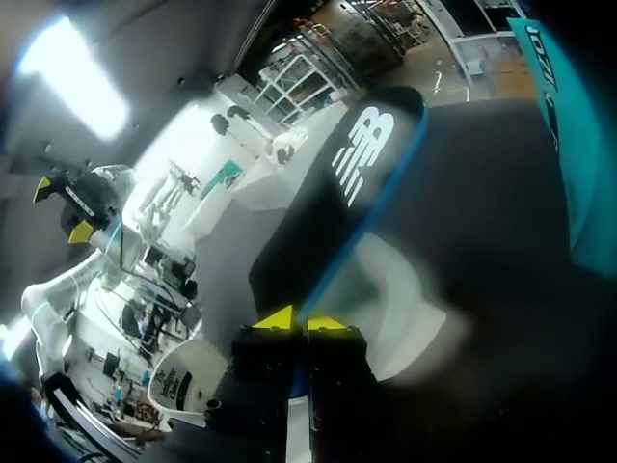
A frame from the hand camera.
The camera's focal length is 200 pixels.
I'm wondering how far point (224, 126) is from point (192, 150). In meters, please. 0.90 m
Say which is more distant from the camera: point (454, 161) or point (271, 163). point (271, 163)
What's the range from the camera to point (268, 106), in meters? 4.25 m
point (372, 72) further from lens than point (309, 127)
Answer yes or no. yes
